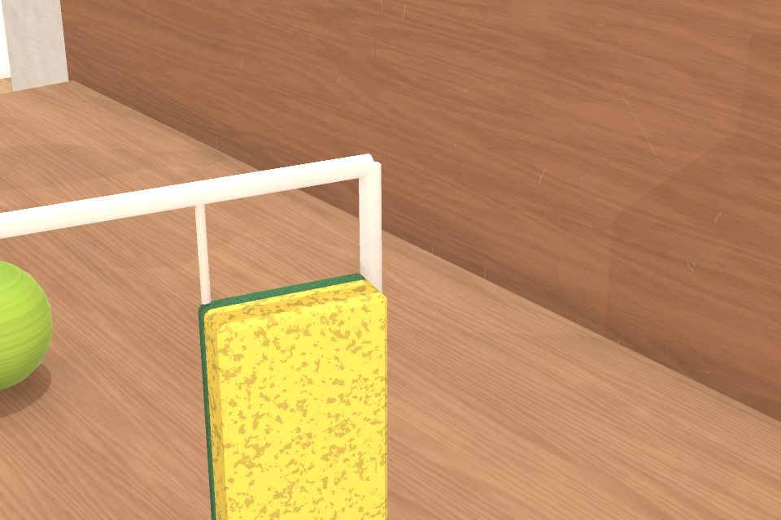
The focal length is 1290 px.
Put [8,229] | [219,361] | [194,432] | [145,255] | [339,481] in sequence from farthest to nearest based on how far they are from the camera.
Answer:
1. [145,255]
2. [194,432]
3. [339,481]
4. [219,361]
5. [8,229]

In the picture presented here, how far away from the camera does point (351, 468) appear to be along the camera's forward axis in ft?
1.716

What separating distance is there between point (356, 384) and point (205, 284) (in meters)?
0.072

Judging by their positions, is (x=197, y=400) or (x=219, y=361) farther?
(x=197, y=400)

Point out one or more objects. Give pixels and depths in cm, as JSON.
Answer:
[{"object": "sponge", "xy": [297, 402], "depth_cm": 50.0}]

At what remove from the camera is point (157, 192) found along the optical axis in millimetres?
467

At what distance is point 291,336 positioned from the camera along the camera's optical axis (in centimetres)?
48.8

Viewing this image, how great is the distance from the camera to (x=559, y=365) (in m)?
0.774

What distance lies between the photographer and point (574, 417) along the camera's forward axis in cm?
71.8

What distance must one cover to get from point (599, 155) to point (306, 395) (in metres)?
0.334

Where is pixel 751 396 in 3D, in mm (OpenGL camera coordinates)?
(203, -77, -724)

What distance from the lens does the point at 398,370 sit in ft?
2.521

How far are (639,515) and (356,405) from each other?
19.2 cm

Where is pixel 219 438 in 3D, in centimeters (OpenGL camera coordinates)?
(-6.6, -6.9, -49.8)

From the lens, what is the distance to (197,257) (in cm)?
92.5

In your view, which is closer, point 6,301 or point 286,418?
point 286,418

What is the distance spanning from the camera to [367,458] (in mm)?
525

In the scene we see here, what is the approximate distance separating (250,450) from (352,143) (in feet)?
1.652
